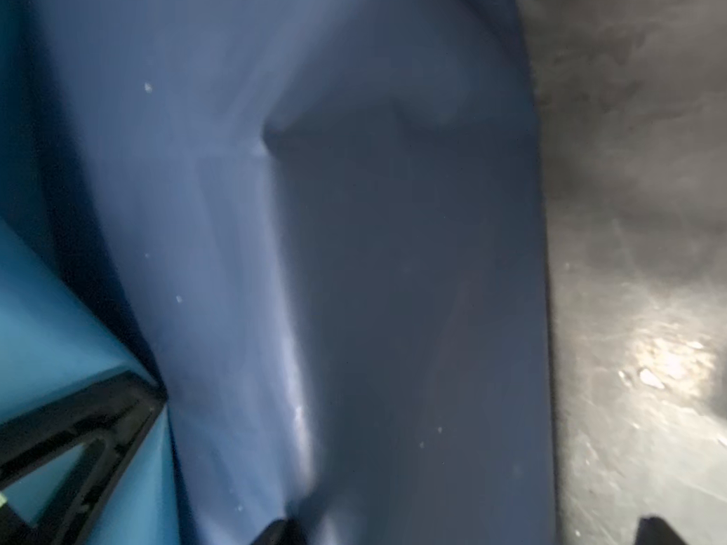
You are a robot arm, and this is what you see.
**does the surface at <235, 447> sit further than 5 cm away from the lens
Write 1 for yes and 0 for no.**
1

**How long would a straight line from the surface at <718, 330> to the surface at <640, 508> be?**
5.7 cm

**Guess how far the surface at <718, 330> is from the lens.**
9.0 cm

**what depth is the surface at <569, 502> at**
13.6 cm

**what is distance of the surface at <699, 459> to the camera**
10.1 cm

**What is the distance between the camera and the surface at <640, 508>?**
11.8 cm

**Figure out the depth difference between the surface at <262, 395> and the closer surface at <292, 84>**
2.3 cm

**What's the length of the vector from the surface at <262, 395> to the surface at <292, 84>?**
4.9 cm

